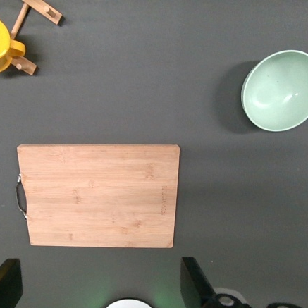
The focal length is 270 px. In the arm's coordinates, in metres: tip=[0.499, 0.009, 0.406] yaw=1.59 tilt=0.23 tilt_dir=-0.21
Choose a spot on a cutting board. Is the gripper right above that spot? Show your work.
Cutting board: at (99, 195)
Spot straight below the gripper: (124, 140)
Error right in the picture ~ -0.053 m
Error up in the picture ~ -0.117 m
Picture right, in the arm's axes = (cos(yaw), sin(yaw)) = (cos(1.59), sin(1.59)) = (-0.019, 1.000)
Picture up, in the arm's axes = (-sin(yaw), cos(yaw)) = (-1.000, -0.019)
Move = error right * picture right + error up * picture up = -0.053 * (-0.019, 1.000) + (-0.117) * (-1.000, -0.019) = (0.118, -0.051) m
Target = tip + move = (0.499, 0.009) + (0.118, -0.051) = (0.617, -0.042) m
Length of the move = sqrt(0.118**2 + (-0.051)**2) = 0.129 m
Lined up (within 0.02 m)? 0.129 >= 0.02, so no
